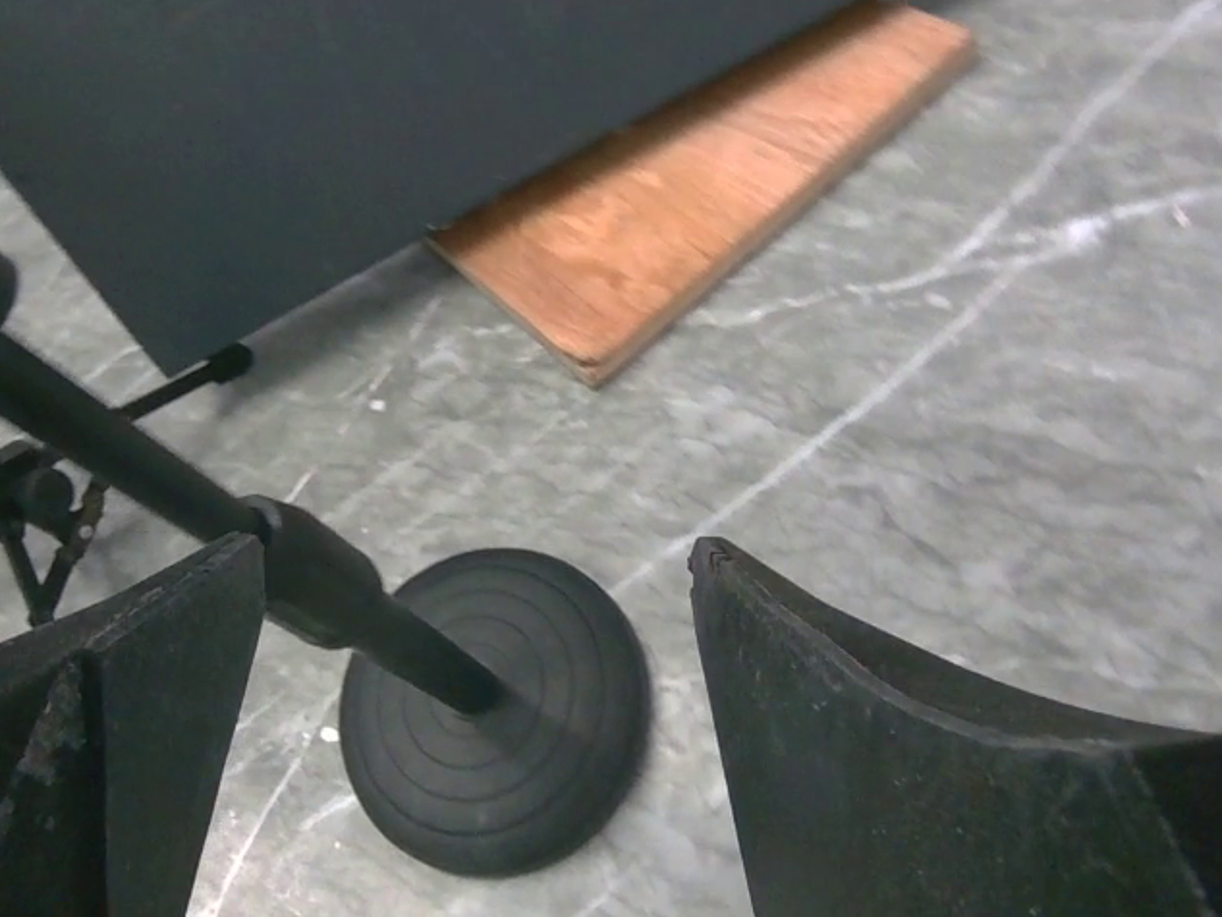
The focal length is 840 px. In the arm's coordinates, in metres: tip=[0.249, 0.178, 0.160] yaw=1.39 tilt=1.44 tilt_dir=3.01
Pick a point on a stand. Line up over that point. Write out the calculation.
Stand: pixel (499, 676)
Going straight down, the gripper lands at: (637, 736)
Gap right in the picture ≈ -0.042 m
Gap up in the picture ≈ 0.021 m
Picture right, in the arm's axes = (cos(yaw), sin(yaw)) = (cos(1.39), sin(1.39)) = (0.180, 0.984)
Picture up, in the arm's axes = (-sin(yaw), cos(yaw)) = (-0.984, 0.180)
Move = gap right × picture right + gap up × picture up = -0.042 × (0.180, 0.984) + 0.021 × (-0.984, 0.180) = (-0.028, -0.038) m
Target = tip + move = (0.249, 0.178) + (-0.028, -0.038) = (0.221, 0.140) m
Length of the move = √((-0.028)² + (-0.038)²) = 0.047 m
Lined up to begin with (within 0.02 m)? 0.047 ≥ 0.02, so no
